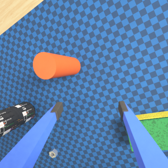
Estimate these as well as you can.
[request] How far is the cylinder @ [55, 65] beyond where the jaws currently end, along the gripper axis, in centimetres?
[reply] approximately 2.1cm
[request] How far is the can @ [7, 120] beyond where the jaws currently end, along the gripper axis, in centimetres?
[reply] approximately 4.5cm
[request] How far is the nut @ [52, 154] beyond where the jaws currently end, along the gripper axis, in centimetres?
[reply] approximately 6.8cm
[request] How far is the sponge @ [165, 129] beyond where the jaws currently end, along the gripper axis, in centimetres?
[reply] approximately 1.3cm
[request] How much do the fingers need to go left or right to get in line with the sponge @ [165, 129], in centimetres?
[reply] 13.2cm to the right
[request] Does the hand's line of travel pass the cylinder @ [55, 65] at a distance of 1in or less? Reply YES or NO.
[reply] NO
